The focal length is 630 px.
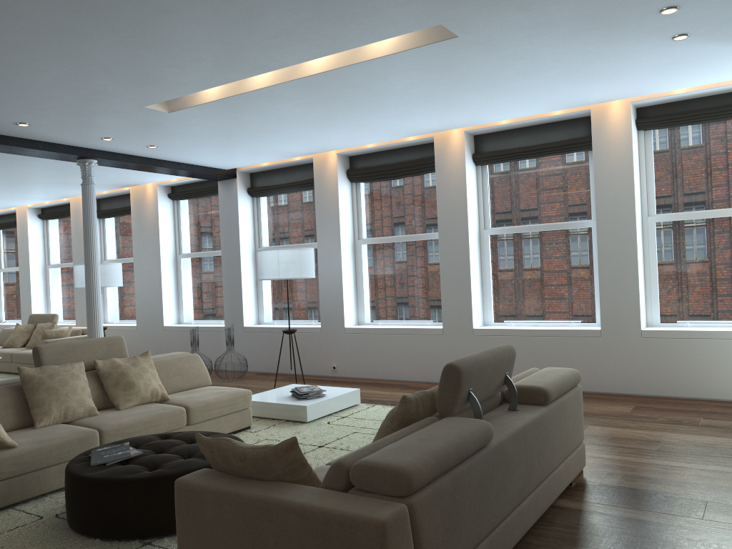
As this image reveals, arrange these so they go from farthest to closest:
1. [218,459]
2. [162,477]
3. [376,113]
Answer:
[376,113]
[162,477]
[218,459]

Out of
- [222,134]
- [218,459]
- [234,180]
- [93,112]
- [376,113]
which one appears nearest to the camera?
[218,459]

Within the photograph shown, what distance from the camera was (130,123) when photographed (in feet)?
20.8

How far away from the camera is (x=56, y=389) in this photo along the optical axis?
4.67 meters

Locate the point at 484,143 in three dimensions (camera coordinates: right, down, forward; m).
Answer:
(1.42, -1.58, 7.63)

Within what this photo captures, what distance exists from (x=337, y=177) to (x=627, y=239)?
12.3 feet

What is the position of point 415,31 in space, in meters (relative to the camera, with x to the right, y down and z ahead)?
(0.36, -1.76, 4.58)

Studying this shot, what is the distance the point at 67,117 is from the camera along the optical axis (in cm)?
602

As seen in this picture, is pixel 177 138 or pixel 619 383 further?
pixel 177 138

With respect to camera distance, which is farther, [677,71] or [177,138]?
[177,138]

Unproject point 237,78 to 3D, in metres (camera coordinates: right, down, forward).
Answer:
(-1.03, -1.57, 5.09)

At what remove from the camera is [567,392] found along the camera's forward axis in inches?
155

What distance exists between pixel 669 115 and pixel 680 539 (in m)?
4.73

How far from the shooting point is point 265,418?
6.18 m

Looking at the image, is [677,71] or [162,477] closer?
[162,477]

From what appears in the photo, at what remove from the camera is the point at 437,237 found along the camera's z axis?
317 inches

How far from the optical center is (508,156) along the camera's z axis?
741 centimetres

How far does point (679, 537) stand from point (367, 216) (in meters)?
6.09

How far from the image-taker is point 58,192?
1075 centimetres

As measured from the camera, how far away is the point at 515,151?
289 inches

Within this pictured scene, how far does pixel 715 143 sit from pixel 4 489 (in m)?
6.81

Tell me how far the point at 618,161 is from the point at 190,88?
14.0 ft

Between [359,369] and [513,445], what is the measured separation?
5.37m
